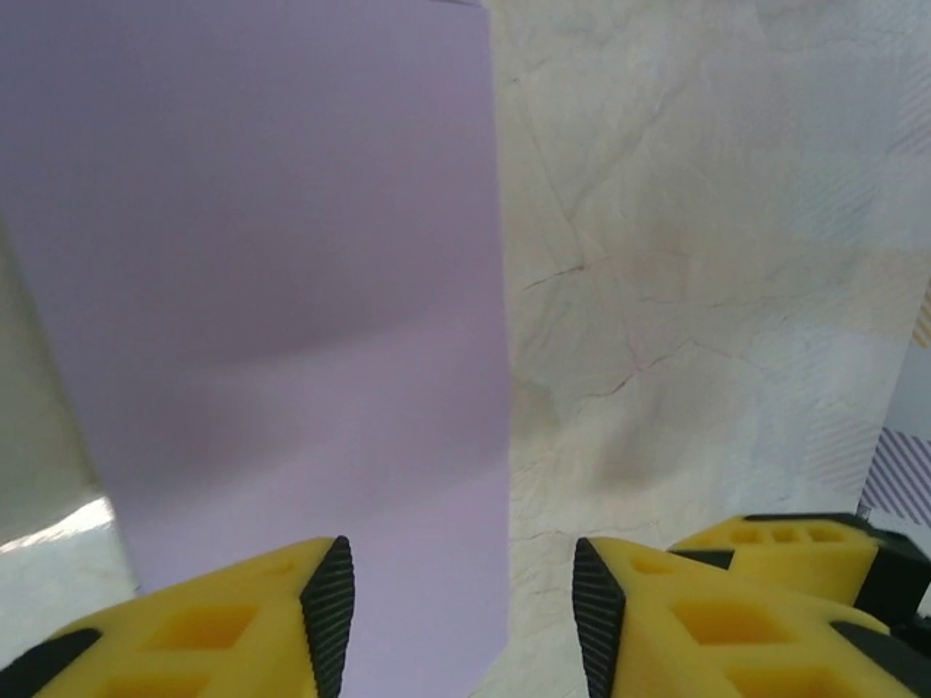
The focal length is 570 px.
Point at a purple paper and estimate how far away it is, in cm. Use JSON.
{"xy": [250, 188], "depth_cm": 10.3}
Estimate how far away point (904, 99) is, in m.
0.32
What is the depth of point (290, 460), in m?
0.12
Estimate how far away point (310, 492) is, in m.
0.13
